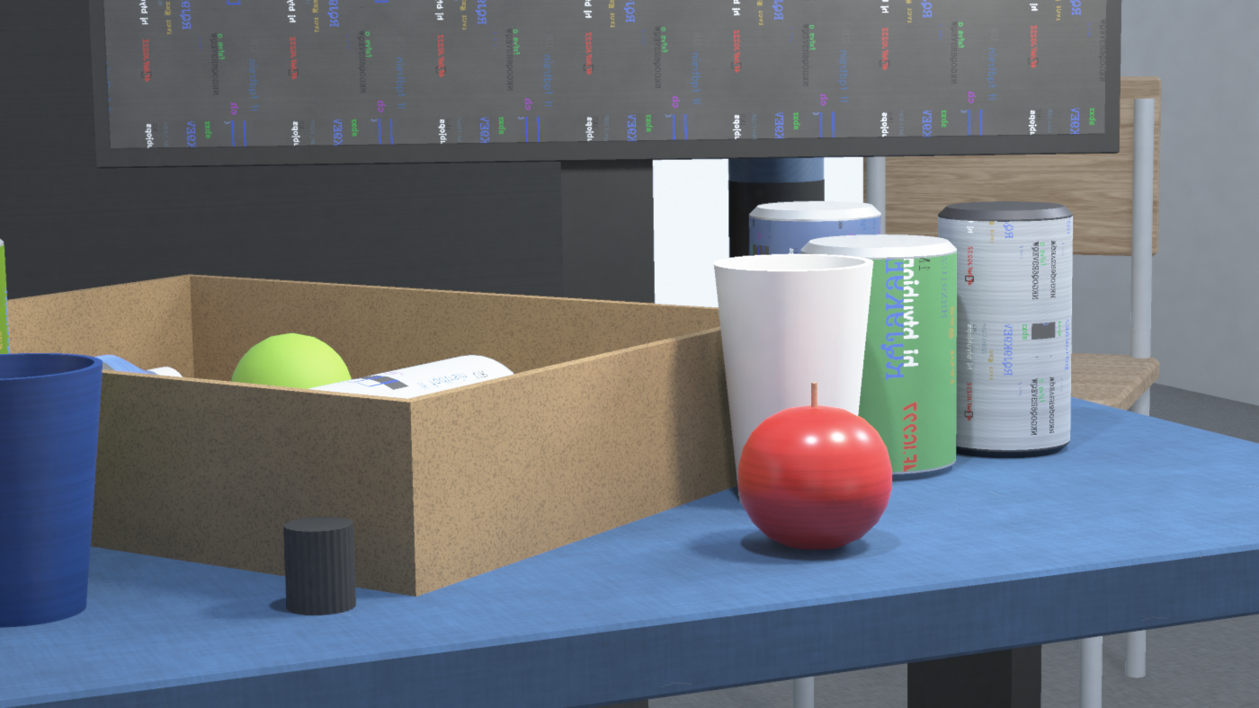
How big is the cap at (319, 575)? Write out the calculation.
Actual span: about 3.6 cm
Opposite edges: (318, 517), (321, 614)
Span in pixels = sqrt((321 - 318)^2 + (614 - 517)^2) = 97 px
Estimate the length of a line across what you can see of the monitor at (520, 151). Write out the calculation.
Actual span: about 60.6 cm
Opposite edges: (96, 151), (1119, 151)
Span in pixels = 1119 - 96 = 1023 px
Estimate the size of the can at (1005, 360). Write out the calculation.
Actual span: about 12.5 cm
Opposite edges: (1005, 201), (1005, 457)
Span in pixels = 457 - 201 = 256 px
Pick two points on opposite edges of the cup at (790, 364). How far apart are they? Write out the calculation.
Actual span: about 6.0 cm
Opposite edges: (726, 372), (863, 357)
Span in pixels = sqrt((863 - 726)^2 + (372 - 357)^2) = 138 px
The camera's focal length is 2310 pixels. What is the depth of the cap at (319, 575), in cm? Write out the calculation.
Distance from the camera = focal length * actual span / span in pixels = 2310 * 3.6 / 97 = 85.7 cm
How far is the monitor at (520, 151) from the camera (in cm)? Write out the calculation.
Distance from the camera = focal length * actual span / span in pixels = 2310 * 60.6 / 1023 = 136.8 cm
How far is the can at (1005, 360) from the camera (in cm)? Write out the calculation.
Distance from the camera = focal length * actual span / span in pixels = 2310 * 12.5 / 256 = 112.8 cm
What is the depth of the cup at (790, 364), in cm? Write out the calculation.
Distance from the camera = focal length * actual span / span in pixels = 2310 * 6.0 / 138 = 100.4 cm
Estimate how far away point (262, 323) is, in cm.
129.7
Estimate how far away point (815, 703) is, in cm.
318.5
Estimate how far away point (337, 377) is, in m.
1.135
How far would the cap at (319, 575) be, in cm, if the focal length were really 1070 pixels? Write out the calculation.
Distance from the camera = focal length * actual span / span in pixels = 1070 * 3.6 / 97 = 39.7 cm
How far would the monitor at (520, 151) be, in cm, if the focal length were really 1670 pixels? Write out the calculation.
Distance from the camera = focal length * actual span / span in pixels = 1670 * 60.6 / 1023 = 98.9 cm
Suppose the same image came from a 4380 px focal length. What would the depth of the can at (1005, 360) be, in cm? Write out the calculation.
Distance from the camera = focal length * actual span / span in pixels = 4380 * 12.5 / 256 = 213.9 cm
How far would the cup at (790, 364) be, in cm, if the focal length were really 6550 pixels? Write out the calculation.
Distance from the camera = focal length * actual span / span in pixels = 6550 * 6.0 / 138 = 284.8 cm
